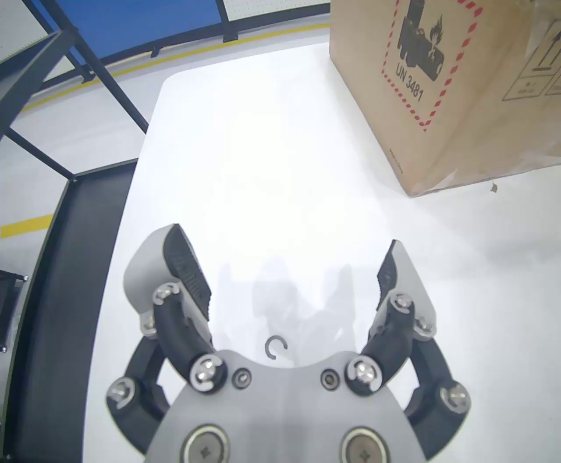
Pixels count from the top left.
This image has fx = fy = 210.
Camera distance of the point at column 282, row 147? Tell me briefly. It's roughly 26.9 cm from the lens.
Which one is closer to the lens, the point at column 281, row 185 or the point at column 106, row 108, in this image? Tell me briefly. Looks like the point at column 281, row 185.
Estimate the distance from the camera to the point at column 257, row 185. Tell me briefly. About 24.7 cm.
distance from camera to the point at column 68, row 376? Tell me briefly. It's 38.5 cm away.
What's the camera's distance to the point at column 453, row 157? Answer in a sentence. The camera is 16.2 cm from the point at column 453, row 157.
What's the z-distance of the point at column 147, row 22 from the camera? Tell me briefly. 157.0 cm, roughly.
